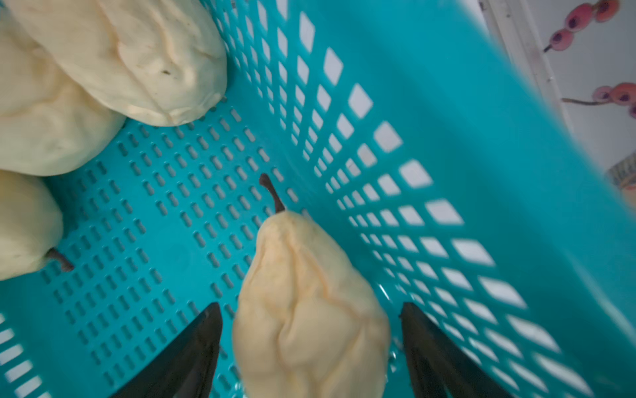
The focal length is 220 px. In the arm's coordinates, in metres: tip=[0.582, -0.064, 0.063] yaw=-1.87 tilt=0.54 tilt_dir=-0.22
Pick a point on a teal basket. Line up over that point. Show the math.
Teal basket: at (392, 123)
Spot straight below the gripper: (312, 317)
Offset right in the image: about 0.020 m
Offset up in the image: about 0.061 m
Image right, in the arm's axes = (cos(yaw), sin(yaw)) = (cos(-1.87), sin(-1.87)) = (-0.295, -0.956)
Image up, in the arm's axes = (-sin(yaw), cos(yaw)) = (0.956, -0.295)
Move = offset right * image right + offset up * image up = 0.020 * (-0.295, -0.956) + 0.061 * (0.956, -0.295) = (0.052, -0.037) m
New position = tip + move = (0.582, -0.064) + (0.052, -0.037) = (0.634, -0.101) m
Distance to move = sqrt(0.052^2 + (-0.037)^2) = 0.064 m
Lined up to begin with (within 0.02 m)? 0.064 >= 0.02, so no
